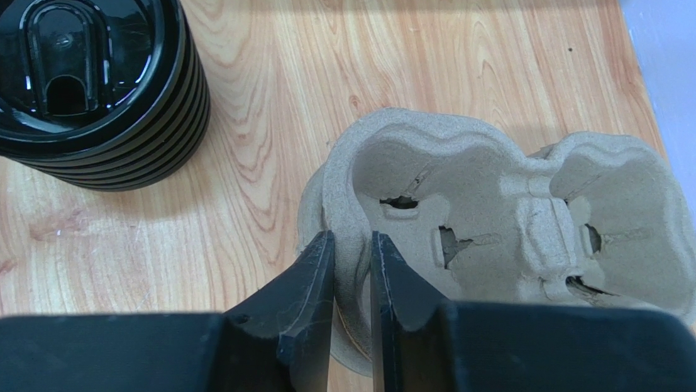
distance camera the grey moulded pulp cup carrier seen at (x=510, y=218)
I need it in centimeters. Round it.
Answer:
19
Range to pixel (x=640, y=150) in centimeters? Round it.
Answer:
21
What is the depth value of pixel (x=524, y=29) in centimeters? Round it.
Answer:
31
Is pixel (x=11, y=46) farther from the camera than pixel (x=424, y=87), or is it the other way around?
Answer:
pixel (x=424, y=87)
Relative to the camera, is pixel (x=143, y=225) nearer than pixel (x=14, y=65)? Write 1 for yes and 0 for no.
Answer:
0
